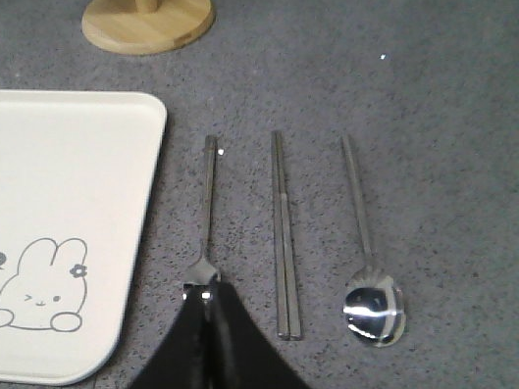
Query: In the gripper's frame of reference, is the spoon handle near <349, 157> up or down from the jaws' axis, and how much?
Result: For the arm to point straight at the spoon handle near <349, 157>, its up/down shift in the gripper's own frame is 4.1 cm down.
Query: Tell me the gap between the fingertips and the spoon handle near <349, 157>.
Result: The gap is 30.4 cm.
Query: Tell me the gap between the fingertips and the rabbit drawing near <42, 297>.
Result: The gap is 24.0 cm.
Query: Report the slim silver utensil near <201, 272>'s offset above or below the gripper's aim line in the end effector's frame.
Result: Move 9.8 cm down.
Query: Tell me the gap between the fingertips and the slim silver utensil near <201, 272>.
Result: The gap is 21.6 cm.
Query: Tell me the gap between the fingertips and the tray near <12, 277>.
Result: The gap is 26.1 cm.
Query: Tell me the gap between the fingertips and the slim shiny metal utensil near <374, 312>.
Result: The gap is 21.9 cm.
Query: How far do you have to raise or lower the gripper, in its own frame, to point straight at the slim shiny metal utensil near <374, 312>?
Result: Go 10.7 cm down.
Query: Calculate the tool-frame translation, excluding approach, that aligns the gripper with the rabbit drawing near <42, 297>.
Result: It's 11.1 cm left and 11.1 cm down in the gripper's frame.
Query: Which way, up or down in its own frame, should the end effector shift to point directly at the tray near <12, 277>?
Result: In the gripper's own frame, the vertical direction toward the tray near <12, 277> is down.
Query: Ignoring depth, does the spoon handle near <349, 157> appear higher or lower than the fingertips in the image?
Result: In the image, the spoon handle near <349, 157> appears higher than the fingertips.
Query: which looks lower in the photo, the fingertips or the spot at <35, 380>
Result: The spot at <35, 380> is lower in the photo.
